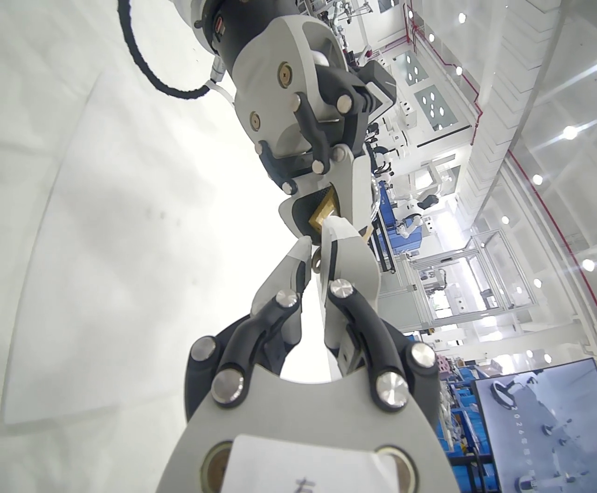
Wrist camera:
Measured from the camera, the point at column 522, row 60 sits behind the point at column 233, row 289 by 256.1 cm.
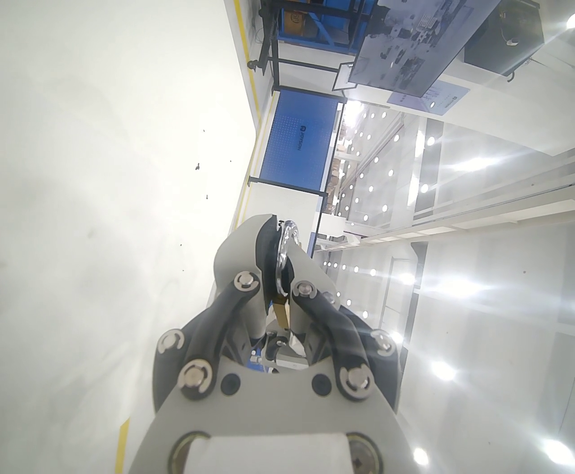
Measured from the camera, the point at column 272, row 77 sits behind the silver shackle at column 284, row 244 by 284.0 cm.
